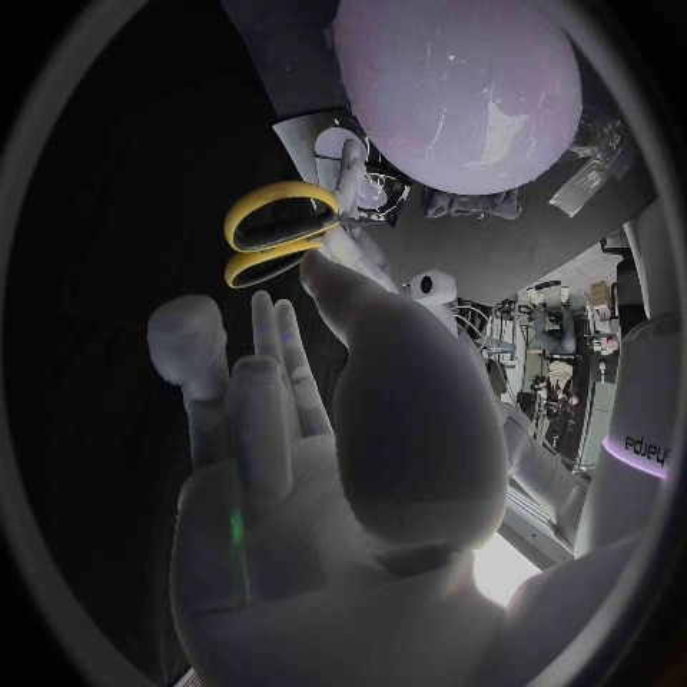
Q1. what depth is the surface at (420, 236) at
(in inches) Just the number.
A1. 16.1

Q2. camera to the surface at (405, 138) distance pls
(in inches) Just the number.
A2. 3.5

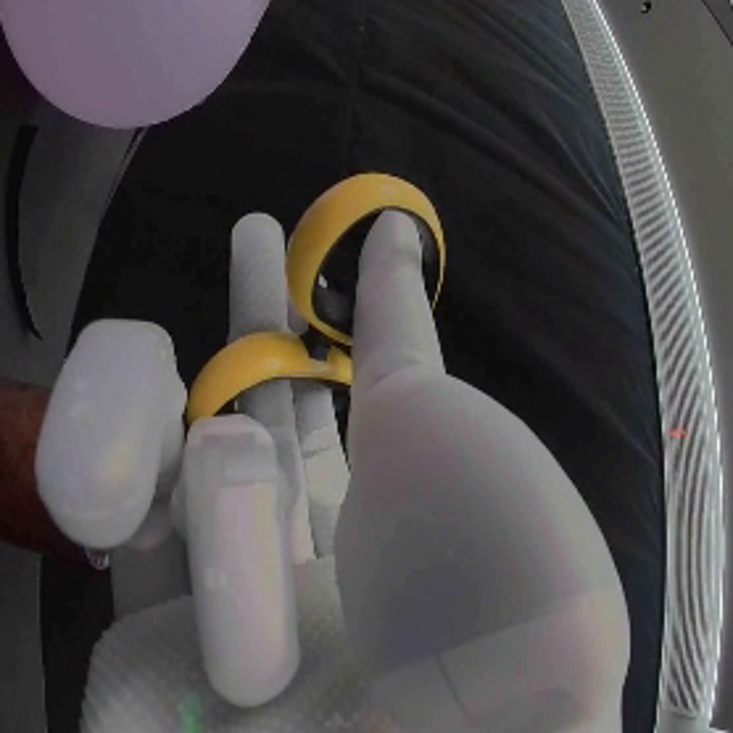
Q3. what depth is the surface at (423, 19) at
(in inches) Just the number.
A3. 40.9

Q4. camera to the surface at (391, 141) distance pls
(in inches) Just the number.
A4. 33.6

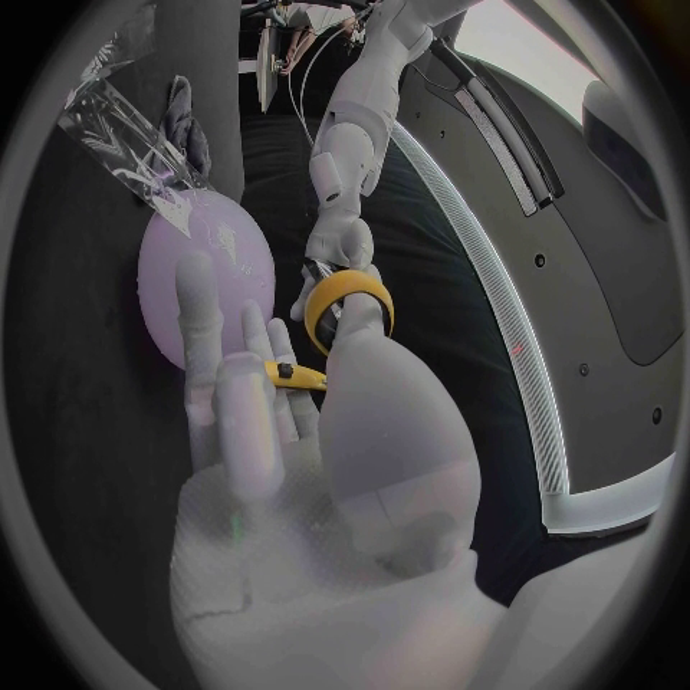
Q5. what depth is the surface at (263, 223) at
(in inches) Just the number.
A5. 37.2

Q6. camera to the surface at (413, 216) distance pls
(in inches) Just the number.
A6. 52.7

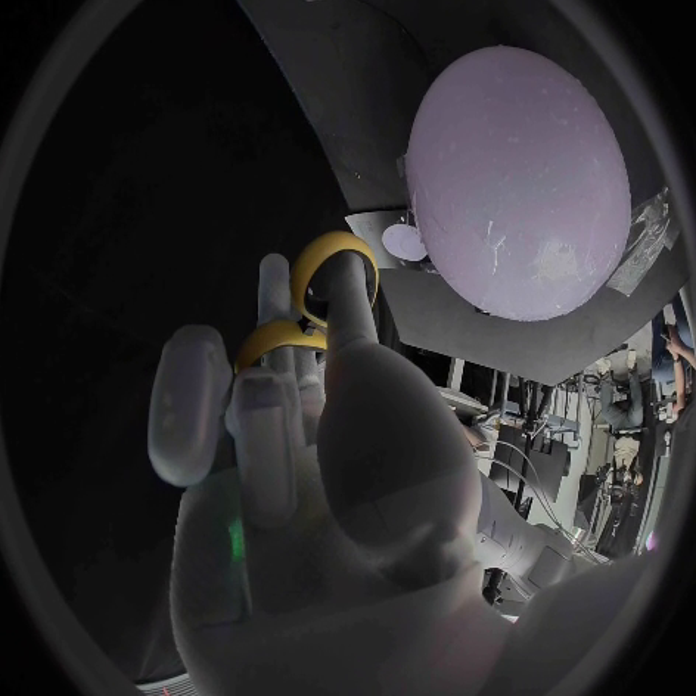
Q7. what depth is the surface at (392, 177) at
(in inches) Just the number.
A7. 8.8

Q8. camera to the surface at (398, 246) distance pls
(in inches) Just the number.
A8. 13.0

